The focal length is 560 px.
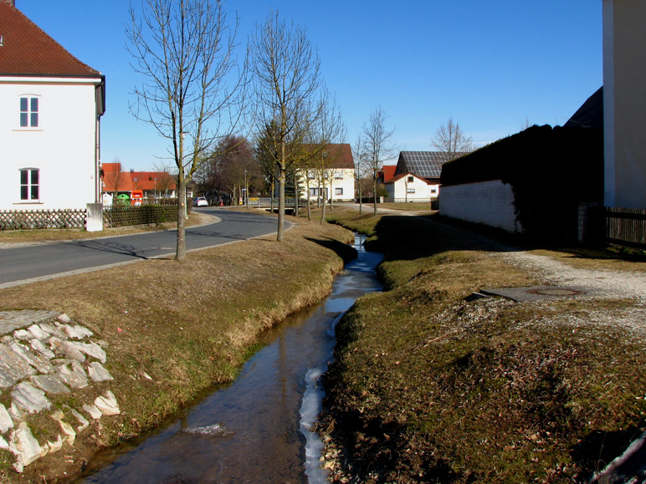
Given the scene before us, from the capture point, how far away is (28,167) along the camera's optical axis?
25896 mm

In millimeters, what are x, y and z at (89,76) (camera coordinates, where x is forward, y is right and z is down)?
(26063, -10963, -7769)

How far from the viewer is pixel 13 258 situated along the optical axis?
14.7 m

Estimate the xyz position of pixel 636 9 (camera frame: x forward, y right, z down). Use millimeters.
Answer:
(16594, 9368, -6955)

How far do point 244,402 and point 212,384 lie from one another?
2.65 feet

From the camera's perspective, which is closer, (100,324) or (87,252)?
(100,324)

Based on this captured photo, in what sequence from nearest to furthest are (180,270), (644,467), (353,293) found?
(644,467), (180,270), (353,293)

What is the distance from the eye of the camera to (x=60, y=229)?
963 inches

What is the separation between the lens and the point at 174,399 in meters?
7.47

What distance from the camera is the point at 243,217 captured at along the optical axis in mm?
43509

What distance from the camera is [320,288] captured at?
16032mm

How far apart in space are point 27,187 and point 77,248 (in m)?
10.5

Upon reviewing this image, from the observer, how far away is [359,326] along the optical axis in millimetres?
10179

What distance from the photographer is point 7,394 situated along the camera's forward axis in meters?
5.73

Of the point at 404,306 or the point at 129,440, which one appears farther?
the point at 404,306

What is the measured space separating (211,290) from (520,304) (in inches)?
256

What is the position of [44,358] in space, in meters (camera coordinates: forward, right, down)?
(6.67, -3.34, 1.40)

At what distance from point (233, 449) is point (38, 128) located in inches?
957

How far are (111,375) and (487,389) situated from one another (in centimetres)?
458

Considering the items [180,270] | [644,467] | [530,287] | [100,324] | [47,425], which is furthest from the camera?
[180,270]

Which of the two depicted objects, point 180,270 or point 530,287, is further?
point 180,270

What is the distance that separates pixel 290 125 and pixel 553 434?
17860mm

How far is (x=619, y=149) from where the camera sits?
678 inches
